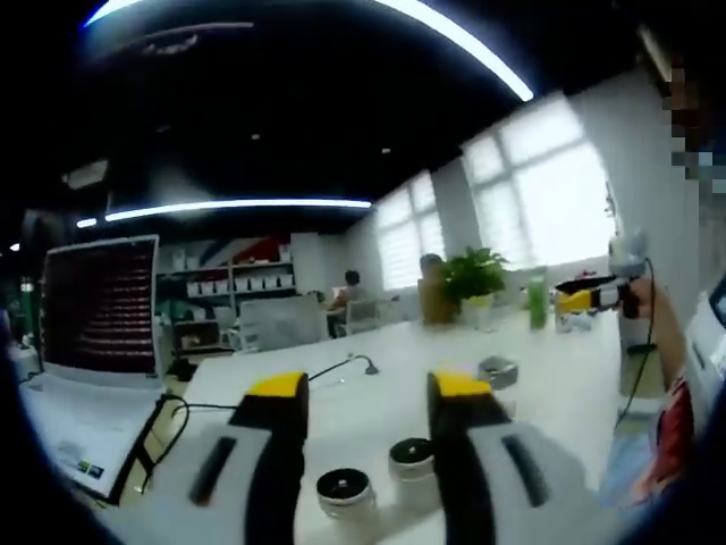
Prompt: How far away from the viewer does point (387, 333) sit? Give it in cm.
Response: About 118.8 cm from the camera.

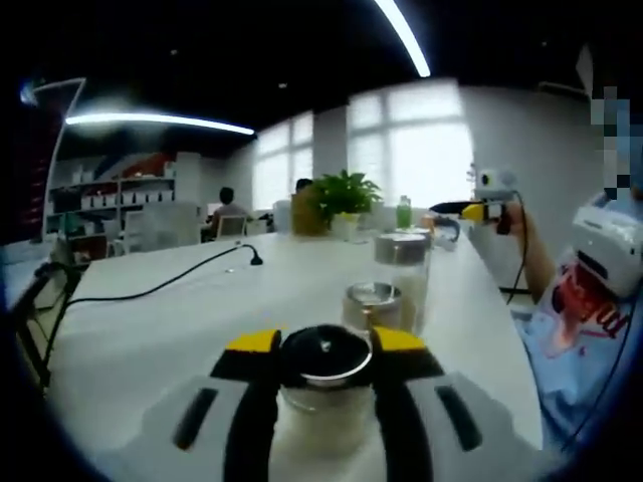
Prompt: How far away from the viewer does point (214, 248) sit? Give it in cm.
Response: About 84.0 cm from the camera.

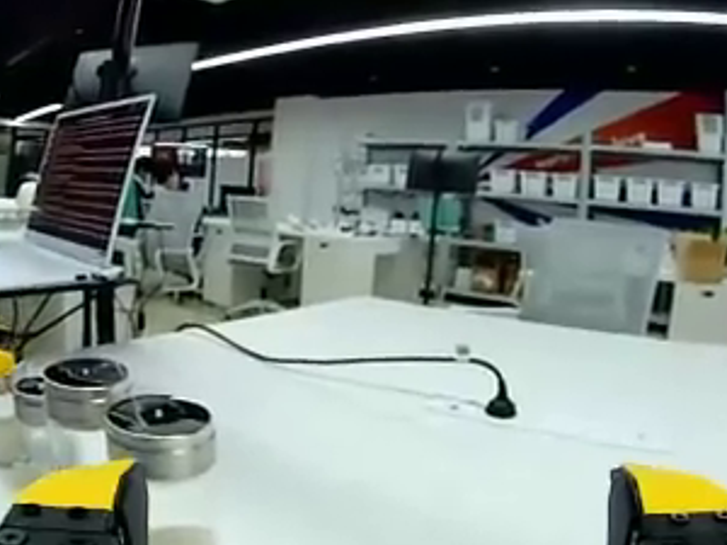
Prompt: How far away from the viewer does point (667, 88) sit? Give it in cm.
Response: About 434.0 cm from the camera.

